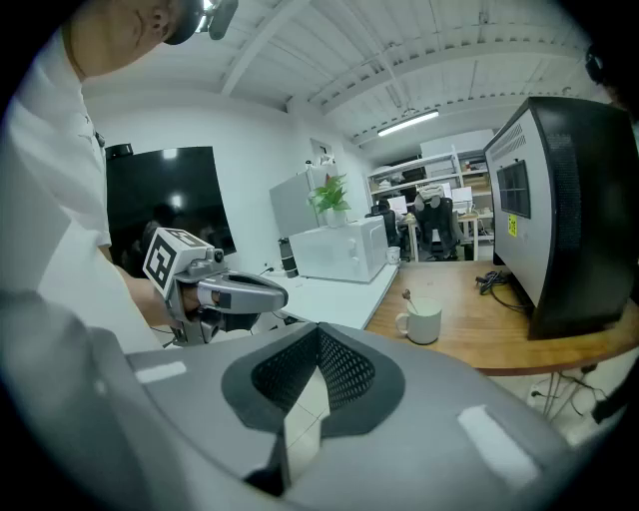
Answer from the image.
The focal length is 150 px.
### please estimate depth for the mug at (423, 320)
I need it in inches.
10.9 inches

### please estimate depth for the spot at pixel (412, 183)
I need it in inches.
100.8 inches

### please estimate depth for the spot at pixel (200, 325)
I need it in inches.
5.9 inches

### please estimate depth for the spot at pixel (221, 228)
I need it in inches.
31.2 inches

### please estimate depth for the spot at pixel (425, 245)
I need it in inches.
68.7 inches

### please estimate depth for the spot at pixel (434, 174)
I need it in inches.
121.0 inches

